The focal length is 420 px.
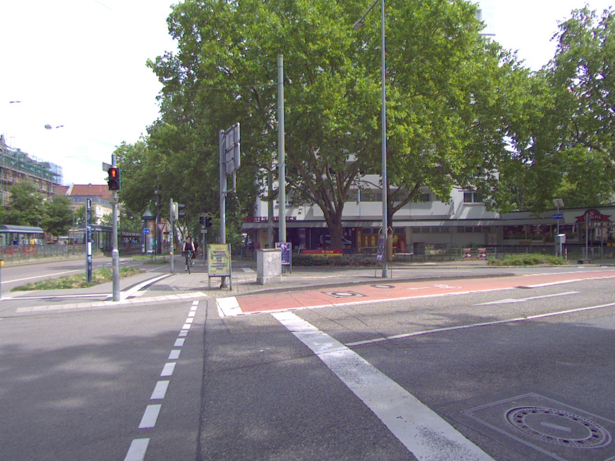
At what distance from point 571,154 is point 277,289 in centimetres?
2635

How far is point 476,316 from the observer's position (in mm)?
8039

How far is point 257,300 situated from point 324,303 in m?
1.61

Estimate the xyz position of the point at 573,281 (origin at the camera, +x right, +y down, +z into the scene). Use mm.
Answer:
(8677, 1601, 14469)

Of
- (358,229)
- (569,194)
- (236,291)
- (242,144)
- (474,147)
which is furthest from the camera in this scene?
(569,194)

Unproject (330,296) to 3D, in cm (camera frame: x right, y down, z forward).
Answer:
(58, 165, 1109)

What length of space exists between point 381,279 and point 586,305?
241 inches

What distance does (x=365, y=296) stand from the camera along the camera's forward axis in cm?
1101

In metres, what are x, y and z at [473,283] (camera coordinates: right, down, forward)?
(5.34, 1.64, 13.99)

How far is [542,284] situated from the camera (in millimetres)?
13630

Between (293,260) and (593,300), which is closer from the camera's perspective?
(593,300)

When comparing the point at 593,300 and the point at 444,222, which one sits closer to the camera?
the point at 593,300

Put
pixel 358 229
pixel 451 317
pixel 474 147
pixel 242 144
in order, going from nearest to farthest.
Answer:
pixel 451 317 < pixel 242 144 < pixel 474 147 < pixel 358 229

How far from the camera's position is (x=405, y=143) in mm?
20103

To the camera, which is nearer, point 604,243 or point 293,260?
point 293,260

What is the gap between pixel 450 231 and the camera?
4649 cm

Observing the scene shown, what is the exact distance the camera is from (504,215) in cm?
4527

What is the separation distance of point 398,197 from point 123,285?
1435 inches

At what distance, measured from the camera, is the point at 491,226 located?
47350 mm

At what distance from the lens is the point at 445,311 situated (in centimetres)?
863

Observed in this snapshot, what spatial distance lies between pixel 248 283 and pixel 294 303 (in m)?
2.51

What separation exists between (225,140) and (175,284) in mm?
4432

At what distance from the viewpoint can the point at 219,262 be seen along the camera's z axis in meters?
11.6
